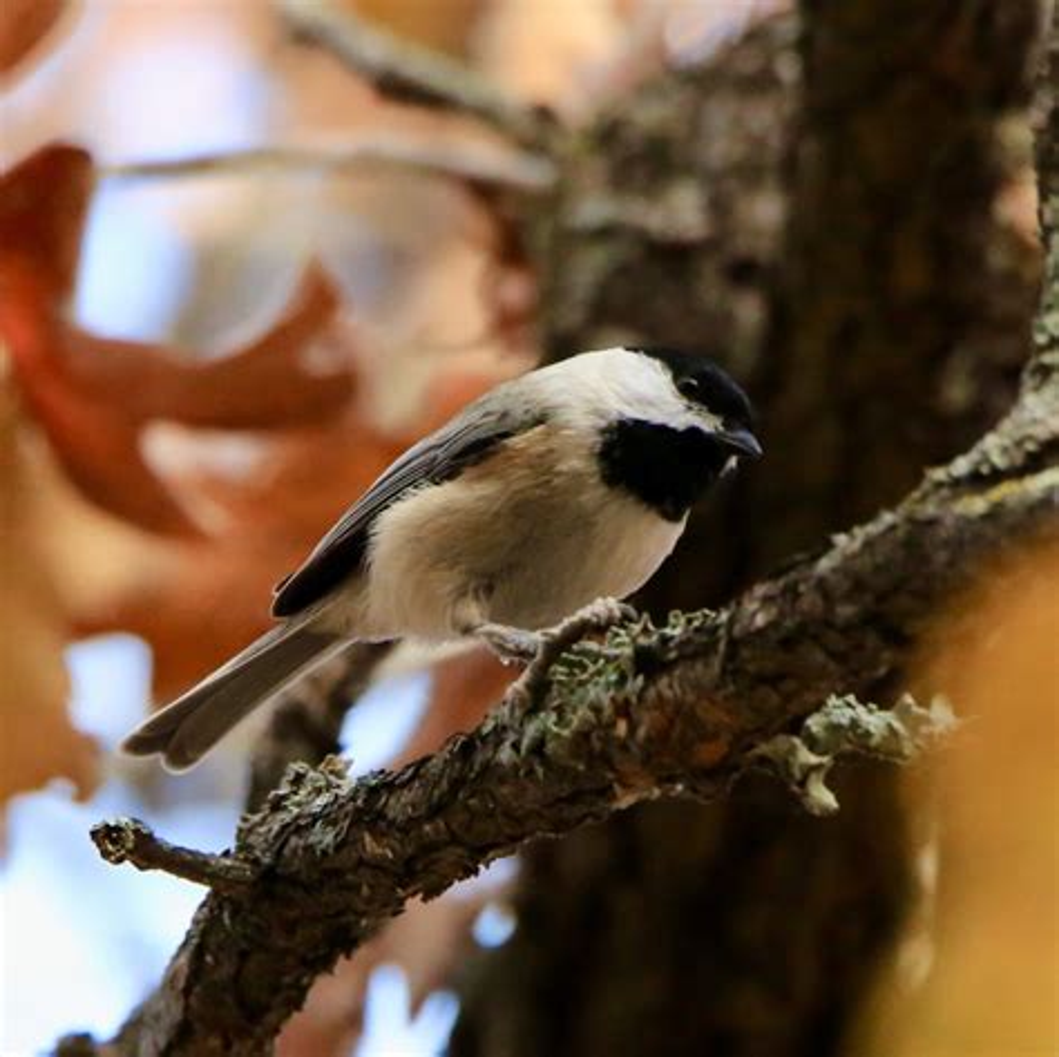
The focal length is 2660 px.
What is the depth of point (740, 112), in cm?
53.9
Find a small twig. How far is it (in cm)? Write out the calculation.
Position in the image: (360, 157)
Edge pixels: (106, 166), (552, 166)
Apparent span = 552 - 106 = 446 px
True span ≈ 8.5 cm
Distance = focal length · true span / apparent span = 2660 · 8.5 / 446 = 50.7 cm
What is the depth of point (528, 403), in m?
0.42
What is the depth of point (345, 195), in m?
0.66
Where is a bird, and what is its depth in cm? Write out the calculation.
Position in the image: (494, 526)
Edge pixels: (123, 745), (736, 383)
Apparent span = √((736 - 123)² + (745 - 383)²) = 712 px
True span ≈ 11.0 cm
Distance = focal length · true span / apparent span = 2660 · 11.0 / 712 = 41.1 cm
